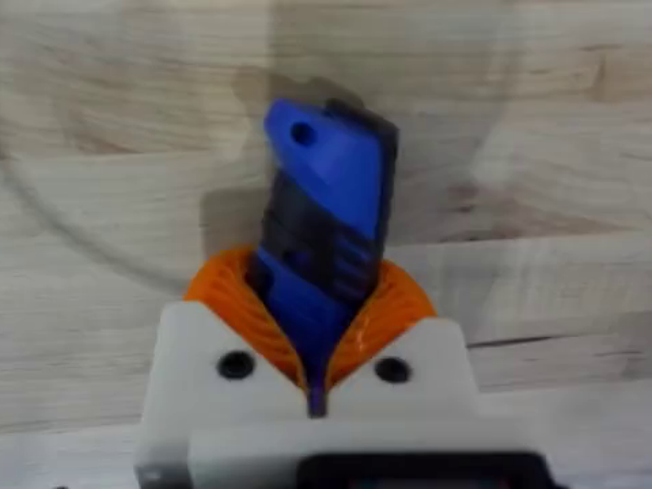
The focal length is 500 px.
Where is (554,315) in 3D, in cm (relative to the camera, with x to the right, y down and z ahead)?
(10.9, 3.4, 24.2)

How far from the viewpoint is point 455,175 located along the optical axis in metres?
0.20

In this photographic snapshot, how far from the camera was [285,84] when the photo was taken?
172 millimetres

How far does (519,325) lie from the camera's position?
0.24 meters

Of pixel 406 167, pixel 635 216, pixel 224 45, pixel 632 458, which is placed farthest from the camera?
pixel 632 458

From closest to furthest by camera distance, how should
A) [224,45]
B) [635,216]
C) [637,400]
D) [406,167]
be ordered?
[224,45]
[406,167]
[635,216]
[637,400]

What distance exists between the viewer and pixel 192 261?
200 millimetres

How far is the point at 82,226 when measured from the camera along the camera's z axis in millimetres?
186

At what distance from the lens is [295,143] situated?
0.543ft

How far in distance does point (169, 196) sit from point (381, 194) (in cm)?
7.9

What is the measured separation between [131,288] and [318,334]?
0.277ft

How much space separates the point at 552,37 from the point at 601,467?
10.21 inches

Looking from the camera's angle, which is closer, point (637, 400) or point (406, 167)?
point (406, 167)

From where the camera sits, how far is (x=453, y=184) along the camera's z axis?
7.89 inches

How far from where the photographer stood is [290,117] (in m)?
0.17

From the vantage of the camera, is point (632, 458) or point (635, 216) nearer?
point (635, 216)

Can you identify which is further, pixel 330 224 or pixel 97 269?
pixel 97 269

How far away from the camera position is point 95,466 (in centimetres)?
24.9

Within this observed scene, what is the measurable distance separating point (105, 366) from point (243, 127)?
127mm

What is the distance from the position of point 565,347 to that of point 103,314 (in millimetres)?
219

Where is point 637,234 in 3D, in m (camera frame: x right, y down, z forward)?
(0.137, -0.005, 0.226)

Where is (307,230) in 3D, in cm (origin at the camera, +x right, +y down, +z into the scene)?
(-0.6, -0.5, 16.9)

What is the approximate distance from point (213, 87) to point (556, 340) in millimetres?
200
